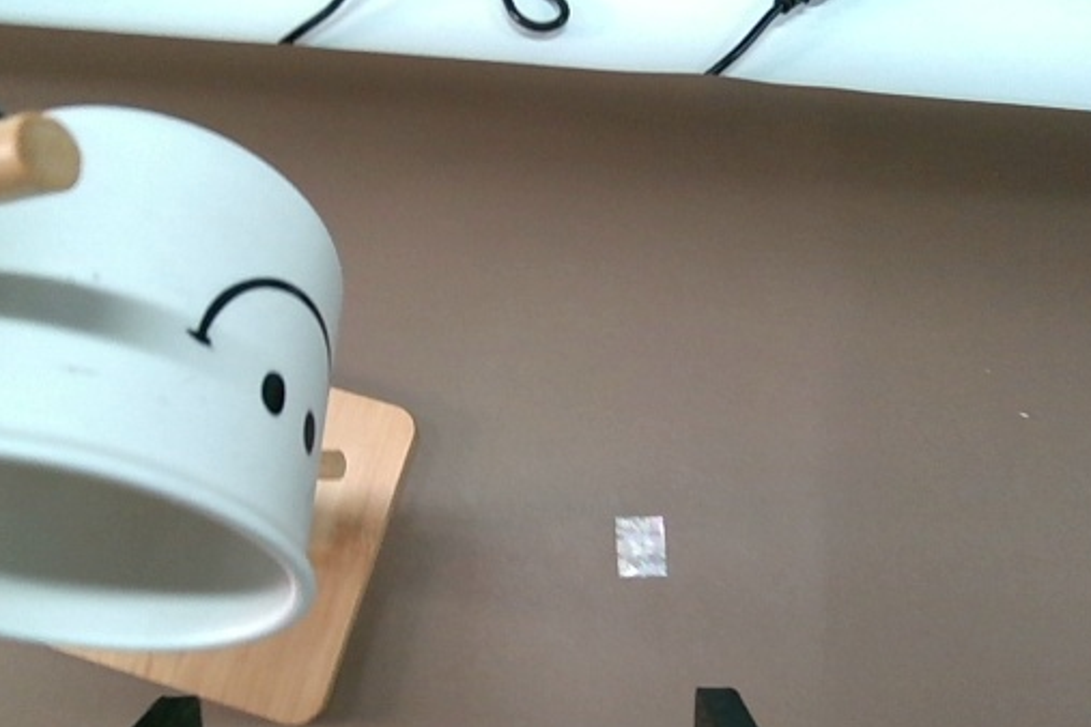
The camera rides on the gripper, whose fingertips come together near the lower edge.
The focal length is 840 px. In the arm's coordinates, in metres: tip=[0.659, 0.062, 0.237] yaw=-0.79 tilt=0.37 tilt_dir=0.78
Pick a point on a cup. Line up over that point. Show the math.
Cup: pixel (80, 457)
Spot straight below the gripper: (488, 668)
Offset right in the picture ~ -0.052 m
Offset up in the picture ~ 0.040 m
Picture right, in the arm's axes = (cos(yaw), sin(yaw)) = (cos(-0.79), sin(-0.79)) = (0.704, -0.710)
Picture up, in the arm's axes = (-sin(yaw), cos(yaw)) = (0.710, 0.704)
Move = offset right * picture right + offset up * picture up = -0.052 * (0.704, -0.710) + 0.040 * (0.710, 0.704) = (-0.008, 0.065) m
New position = tip + move = (0.659, 0.062) + (-0.008, 0.065) = (0.651, 0.127) m
Distance to move = sqrt((-0.008)**2 + 0.065**2) = 0.065 m
Lined up to begin with (within 0.02 m)? 0.065 >= 0.02, so no
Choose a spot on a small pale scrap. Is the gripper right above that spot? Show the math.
Small pale scrap: pixel (640, 536)
Spot straight below the gripper: (488, 668)
Offset right in the picture ~ 0.077 m
Offset up in the picture ~ 0.062 m
Picture right, in the arm's axes = (cos(yaw), sin(yaw)) = (cos(-0.79), sin(-0.79)) = (0.704, -0.710)
Picture up, in the arm's axes = (-sin(yaw), cos(yaw)) = (0.710, 0.704)
Move = offset right * picture right + offset up * picture up = 0.077 * (0.704, -0.710) + 0.062 * (0.710, 0.704) = (0.098, -0.011) m
New position = tip + move = (0.659, 0.062) + (0.098, -0.011) = (0.757, 0.051) m
Distance to move = sqrt(0.098**2 + (-0.011)**2) = 0.099 m
Lined up (within 0.02 m)? 0.099 >= 0.02, so no
